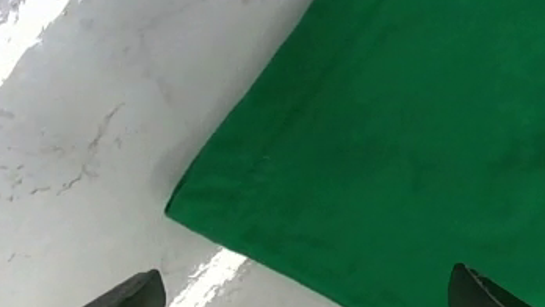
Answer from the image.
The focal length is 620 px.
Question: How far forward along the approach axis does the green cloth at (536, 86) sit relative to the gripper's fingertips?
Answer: Looks like 7 centimetres.

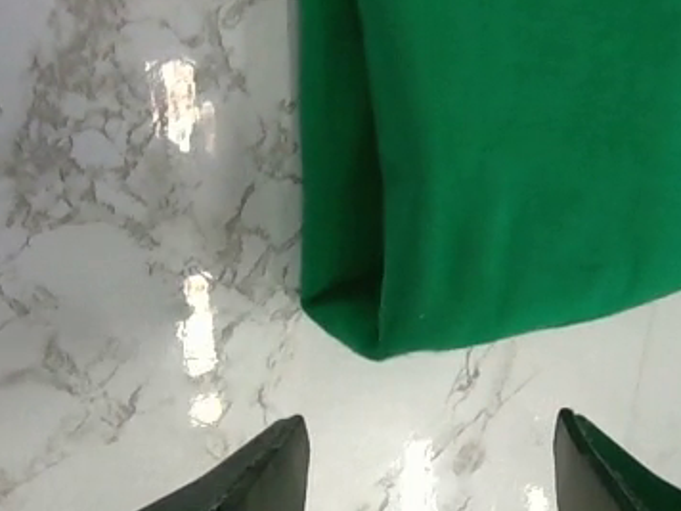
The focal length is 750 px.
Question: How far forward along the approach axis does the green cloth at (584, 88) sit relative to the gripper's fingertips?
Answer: Looks like 8 centimetres.

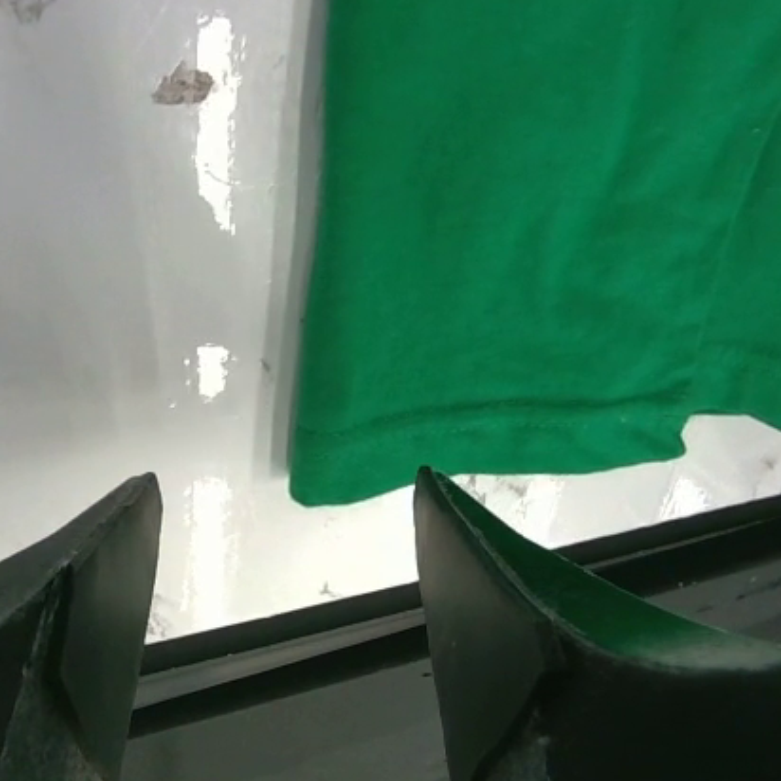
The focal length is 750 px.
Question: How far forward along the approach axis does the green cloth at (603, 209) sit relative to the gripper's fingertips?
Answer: Looks like 6 centimetres.

